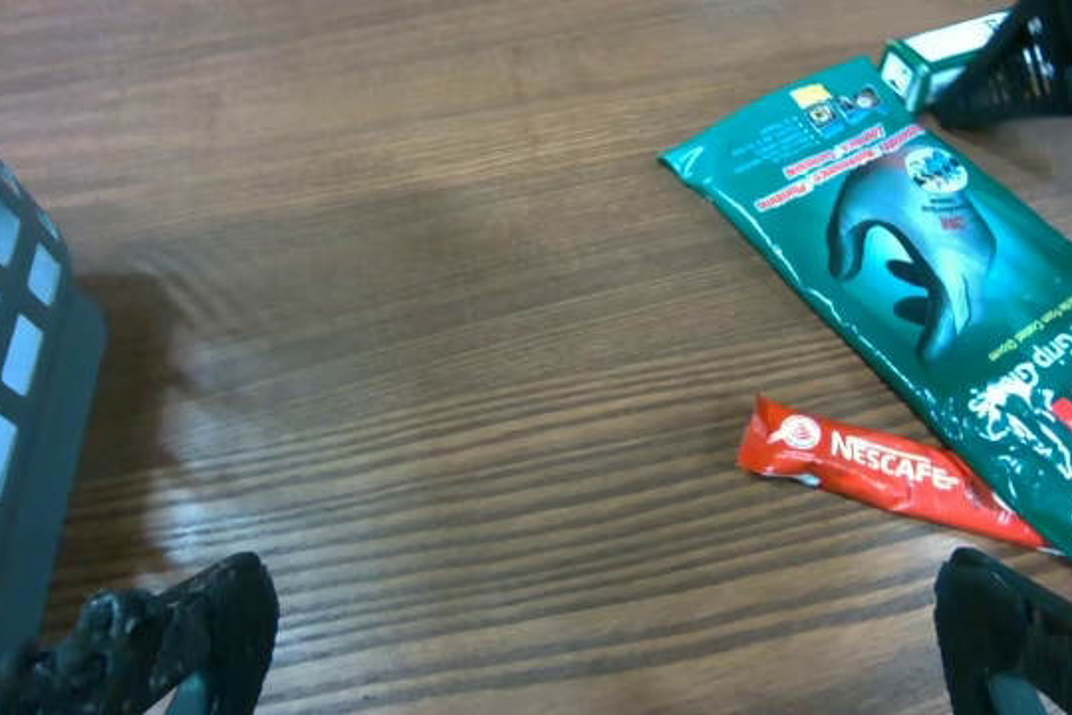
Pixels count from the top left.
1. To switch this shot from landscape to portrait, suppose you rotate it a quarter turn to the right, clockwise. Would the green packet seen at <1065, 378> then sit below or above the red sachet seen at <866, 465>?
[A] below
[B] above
A
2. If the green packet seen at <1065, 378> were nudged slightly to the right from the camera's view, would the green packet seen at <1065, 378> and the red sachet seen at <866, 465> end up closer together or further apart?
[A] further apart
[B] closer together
A
